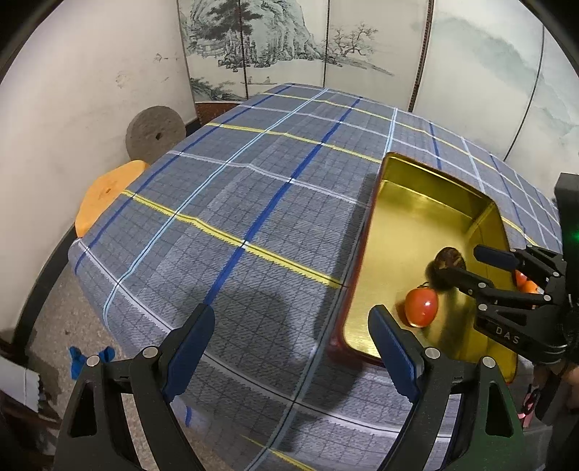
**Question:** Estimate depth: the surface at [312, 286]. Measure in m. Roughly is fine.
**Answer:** Maybe 0.19 m.

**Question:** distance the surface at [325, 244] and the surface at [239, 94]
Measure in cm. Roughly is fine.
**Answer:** It's about 139 cm.

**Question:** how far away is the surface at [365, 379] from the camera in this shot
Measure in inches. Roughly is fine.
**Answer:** Somewhere near 6 in.

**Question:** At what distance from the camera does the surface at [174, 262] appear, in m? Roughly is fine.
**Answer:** Depth: 0.21 m.

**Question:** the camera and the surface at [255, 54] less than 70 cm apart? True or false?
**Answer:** False.

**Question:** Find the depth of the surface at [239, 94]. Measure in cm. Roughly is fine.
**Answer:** 116 cm or so.

